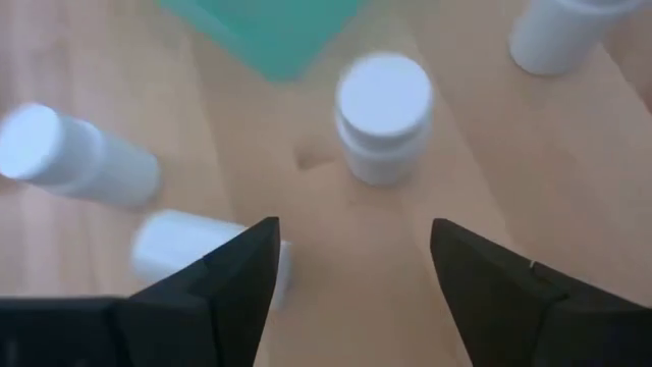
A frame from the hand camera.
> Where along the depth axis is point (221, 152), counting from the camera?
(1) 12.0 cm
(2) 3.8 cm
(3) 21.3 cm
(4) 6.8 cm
(3) 21.3 cm
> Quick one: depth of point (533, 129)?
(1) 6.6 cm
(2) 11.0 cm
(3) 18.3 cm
(3) 18.3 cm
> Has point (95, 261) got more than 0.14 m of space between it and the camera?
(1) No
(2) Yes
(2) Yes
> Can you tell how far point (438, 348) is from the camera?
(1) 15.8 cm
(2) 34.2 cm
(1) 15.8 cm
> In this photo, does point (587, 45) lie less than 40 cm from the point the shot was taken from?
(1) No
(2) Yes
(2) Yes
